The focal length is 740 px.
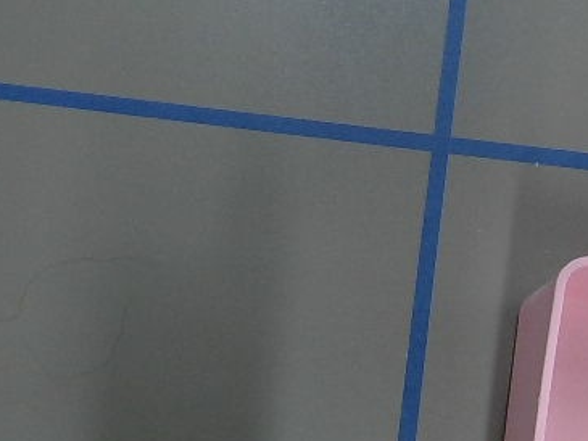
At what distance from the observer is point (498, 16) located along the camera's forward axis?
44.5 cm

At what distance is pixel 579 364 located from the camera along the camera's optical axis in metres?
0.406

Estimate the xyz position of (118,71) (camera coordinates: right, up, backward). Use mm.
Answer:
(-104, 89, -454)

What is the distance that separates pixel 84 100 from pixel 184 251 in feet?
0.359

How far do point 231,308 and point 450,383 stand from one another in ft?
0.432

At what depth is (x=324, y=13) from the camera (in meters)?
0.452

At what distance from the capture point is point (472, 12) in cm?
44.7

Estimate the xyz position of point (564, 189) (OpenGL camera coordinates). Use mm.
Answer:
(157, 18, -427)

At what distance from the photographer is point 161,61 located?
0.453m

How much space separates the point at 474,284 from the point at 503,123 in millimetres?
97

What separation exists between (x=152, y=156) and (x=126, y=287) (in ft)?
0.256

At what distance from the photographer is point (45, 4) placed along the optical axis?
463mm

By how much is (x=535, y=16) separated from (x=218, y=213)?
22.2cm

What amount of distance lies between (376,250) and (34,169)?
0.206 m

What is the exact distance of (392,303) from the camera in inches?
16.62

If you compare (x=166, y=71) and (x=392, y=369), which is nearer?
(x=392, y=369)

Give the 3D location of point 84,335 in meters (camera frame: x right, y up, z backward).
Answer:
(-0.120, -0.066, -0.430)

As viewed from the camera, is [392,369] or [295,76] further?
[295,76]

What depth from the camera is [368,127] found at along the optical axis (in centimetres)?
44.0

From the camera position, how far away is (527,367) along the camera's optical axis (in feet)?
1.170
